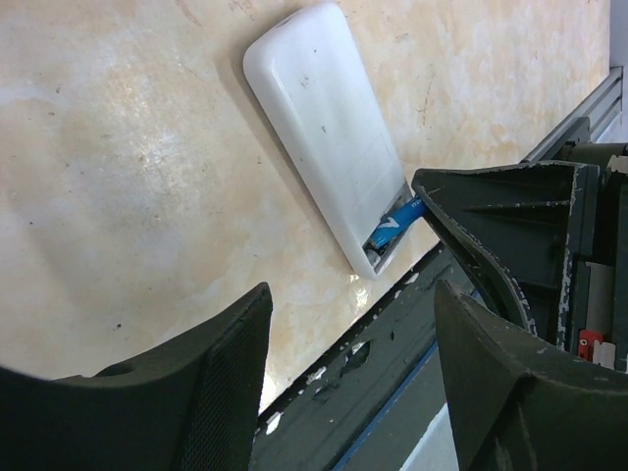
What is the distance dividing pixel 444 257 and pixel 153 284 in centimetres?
20.9

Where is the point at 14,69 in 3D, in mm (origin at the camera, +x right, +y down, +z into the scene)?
(-83, -46, 126)

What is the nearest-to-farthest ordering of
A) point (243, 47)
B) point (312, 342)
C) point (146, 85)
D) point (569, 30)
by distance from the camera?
1. point (146, 85)
2. point (243, 47)
3. point (312, 342)
4. point (569, 30)

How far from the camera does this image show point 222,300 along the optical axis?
18.1 centimetres

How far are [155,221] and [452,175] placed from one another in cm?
14.3

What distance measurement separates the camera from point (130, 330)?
0.157m

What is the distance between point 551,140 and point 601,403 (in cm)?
45.2

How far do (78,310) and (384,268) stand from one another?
0.481ft

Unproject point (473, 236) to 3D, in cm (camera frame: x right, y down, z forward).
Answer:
(7.5, 0.1, 19.2)

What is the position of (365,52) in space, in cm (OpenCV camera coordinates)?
(2.7, -9.6, 22.1)

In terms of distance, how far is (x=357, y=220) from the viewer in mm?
208

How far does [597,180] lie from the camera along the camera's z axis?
17.1cm

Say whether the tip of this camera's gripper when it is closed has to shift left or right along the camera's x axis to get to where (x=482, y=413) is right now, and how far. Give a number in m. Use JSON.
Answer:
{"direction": "right", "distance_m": 0.022}

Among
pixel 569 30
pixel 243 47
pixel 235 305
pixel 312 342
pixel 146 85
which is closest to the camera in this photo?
pixel 235 305

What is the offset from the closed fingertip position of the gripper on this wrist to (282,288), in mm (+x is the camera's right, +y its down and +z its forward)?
(-30, 6, 54)

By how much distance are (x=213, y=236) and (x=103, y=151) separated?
5.0 centimetres

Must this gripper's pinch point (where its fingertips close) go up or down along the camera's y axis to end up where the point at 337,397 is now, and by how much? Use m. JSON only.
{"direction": "down", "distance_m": 0.072}

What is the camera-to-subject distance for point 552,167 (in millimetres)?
185

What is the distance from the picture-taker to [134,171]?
15.1cm

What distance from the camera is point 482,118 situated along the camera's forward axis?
1.041 ft

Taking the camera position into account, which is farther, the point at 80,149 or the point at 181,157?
the point at 181,157

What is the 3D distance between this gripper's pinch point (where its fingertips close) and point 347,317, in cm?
9.3

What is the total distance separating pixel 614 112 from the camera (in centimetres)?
60.5

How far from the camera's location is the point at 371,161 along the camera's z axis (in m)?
0.207

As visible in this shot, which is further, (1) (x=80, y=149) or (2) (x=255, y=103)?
(2) (x=255, y=103)

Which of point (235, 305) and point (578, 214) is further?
point (578, 214)

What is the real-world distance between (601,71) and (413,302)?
0.498 meters
